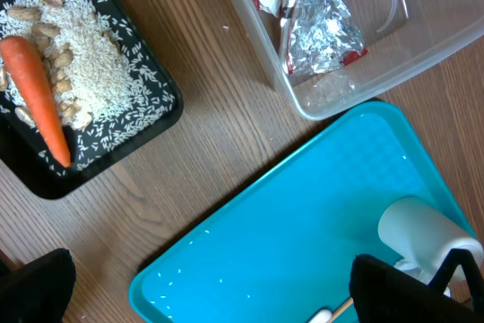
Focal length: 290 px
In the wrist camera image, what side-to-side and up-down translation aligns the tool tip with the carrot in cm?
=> 17.3 left, 0.9 up
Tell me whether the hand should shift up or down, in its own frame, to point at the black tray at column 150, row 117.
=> down
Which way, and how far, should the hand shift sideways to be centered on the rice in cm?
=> 11.9 left
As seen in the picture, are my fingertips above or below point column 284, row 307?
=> above
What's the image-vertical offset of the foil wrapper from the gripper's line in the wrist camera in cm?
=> 5.8 up
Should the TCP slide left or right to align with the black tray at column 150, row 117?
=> left
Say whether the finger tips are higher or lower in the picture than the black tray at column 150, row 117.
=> lower
